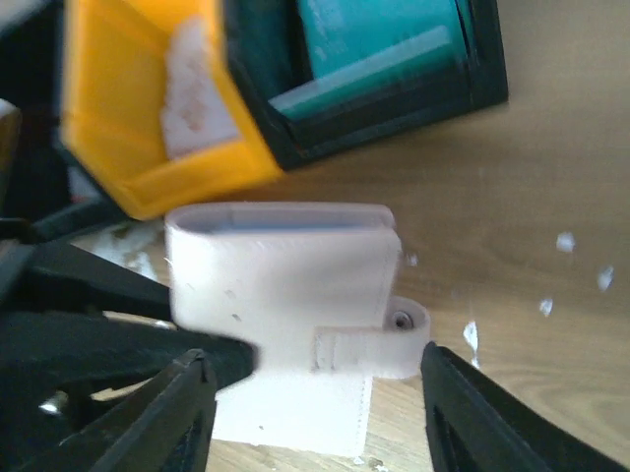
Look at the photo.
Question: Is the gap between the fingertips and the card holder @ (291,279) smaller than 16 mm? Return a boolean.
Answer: False

